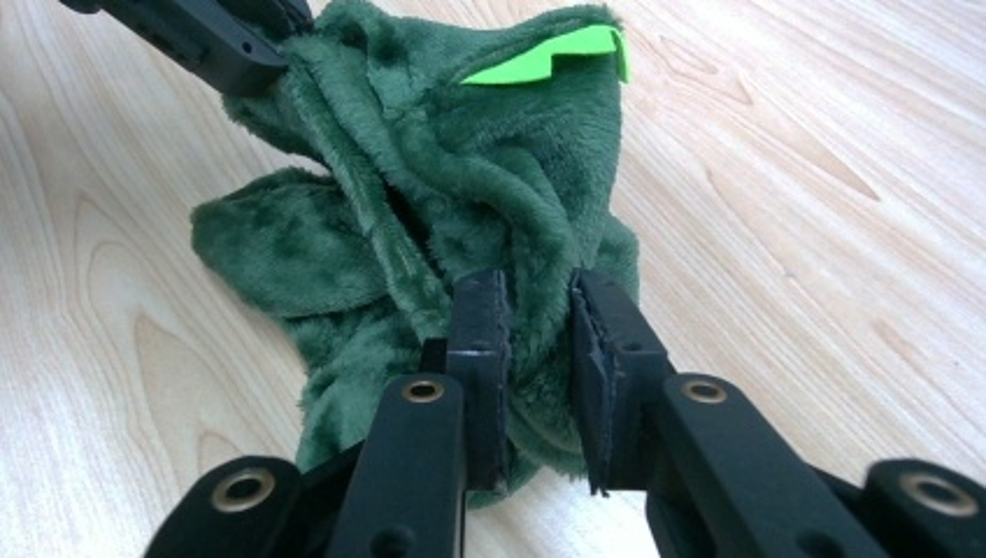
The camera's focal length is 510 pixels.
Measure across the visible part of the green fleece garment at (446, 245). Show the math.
Physical size ≈ 15.7 cm
Edge pixels: (193, 238), (635, 251)
Size in the image = sqrt((635 - 193)^2 + (251 - 238)^2) = 442 px
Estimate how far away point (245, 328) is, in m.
0.192
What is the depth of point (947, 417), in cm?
18.0
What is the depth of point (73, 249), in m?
0.207
